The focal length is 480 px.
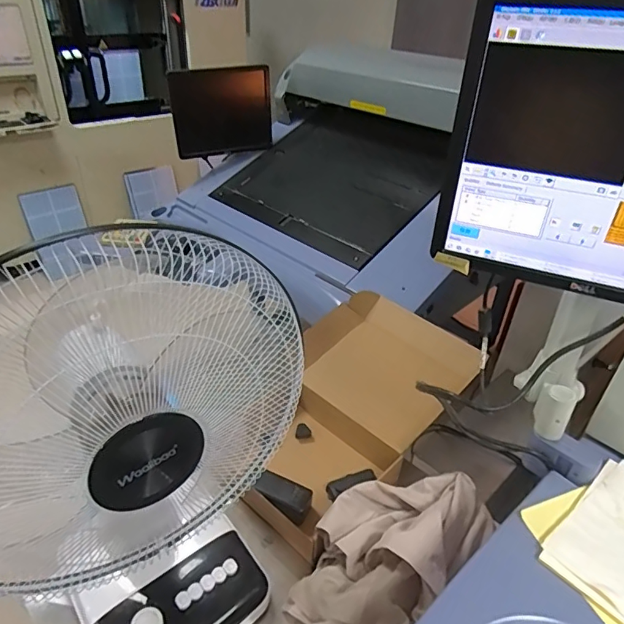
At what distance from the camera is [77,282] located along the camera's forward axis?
1.510 ft

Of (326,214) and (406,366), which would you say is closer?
(406,366)

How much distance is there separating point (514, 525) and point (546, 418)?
0.161 meters

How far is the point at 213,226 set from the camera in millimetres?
1763

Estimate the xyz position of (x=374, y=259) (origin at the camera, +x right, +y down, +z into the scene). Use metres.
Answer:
(0.183, -0.153, 1.395)

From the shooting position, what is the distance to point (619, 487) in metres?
0.674

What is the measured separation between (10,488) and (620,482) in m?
0.787

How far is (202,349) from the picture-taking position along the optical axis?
627 mm

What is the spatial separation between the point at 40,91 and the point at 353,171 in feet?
5.748

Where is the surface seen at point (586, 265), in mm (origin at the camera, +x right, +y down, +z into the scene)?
(321, -55, 560)

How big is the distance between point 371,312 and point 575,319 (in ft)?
2.060

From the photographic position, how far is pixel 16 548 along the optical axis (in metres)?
0.569

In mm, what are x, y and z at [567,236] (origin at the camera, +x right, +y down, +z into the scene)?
(296, -87, 554)

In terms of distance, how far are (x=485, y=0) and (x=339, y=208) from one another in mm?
1138

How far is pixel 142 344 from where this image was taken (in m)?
0.629

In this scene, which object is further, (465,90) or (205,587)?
(205,587)

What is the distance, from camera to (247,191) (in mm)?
1777

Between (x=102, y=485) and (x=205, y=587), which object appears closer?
(x=102, y=485)

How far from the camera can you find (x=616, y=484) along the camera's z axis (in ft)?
2.224

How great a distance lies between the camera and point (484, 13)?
19.19 inches

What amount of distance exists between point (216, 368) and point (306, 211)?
3.621ft

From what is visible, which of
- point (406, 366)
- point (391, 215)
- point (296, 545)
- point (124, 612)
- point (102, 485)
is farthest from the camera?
point (391, 215)

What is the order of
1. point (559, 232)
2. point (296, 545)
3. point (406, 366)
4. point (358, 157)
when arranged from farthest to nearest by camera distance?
1. point (358, 157)
2. point (406, 366)
3. point (296, 545)
4. point (559, 232)
